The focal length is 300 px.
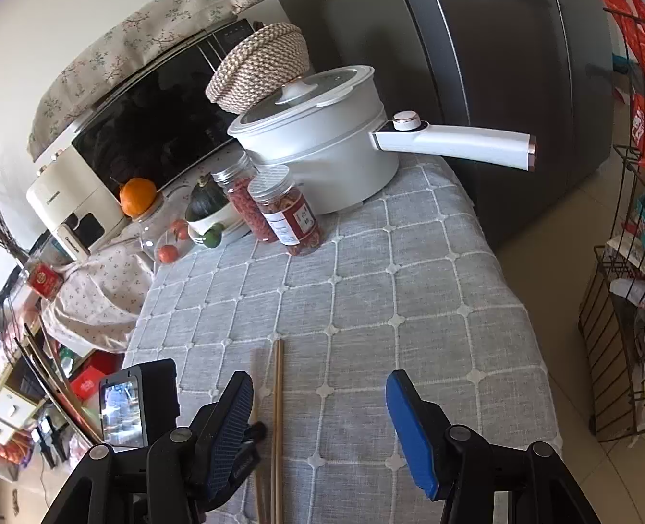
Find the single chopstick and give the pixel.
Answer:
(261, 510)

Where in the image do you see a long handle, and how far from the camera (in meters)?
(467, 142), 0.286 meters

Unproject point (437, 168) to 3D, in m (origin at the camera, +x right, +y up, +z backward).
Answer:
(0.181, 0.153, -0.432)

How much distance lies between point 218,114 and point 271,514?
2.225 ft

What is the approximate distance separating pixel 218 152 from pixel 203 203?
0.19m

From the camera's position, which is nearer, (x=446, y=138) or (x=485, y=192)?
(x=446, y=138)

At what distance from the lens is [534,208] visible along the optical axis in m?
0.61

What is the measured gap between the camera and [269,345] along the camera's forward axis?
33.2 centimetres

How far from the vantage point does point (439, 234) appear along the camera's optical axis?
34.3cm

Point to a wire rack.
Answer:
[630,300]

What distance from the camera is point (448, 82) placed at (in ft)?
1.25

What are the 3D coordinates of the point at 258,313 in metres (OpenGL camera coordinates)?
(-0.084, -0.065, -0.374)

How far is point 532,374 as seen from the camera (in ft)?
0.64

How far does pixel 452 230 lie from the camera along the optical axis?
0.34 metres

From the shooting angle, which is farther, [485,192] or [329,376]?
[485,192]

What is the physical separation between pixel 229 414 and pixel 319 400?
7.89 inches

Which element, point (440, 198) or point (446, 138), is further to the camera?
point (440, 198)

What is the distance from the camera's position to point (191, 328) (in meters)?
0.41

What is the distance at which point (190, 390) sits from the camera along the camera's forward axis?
329 mm

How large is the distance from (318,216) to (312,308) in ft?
0.55
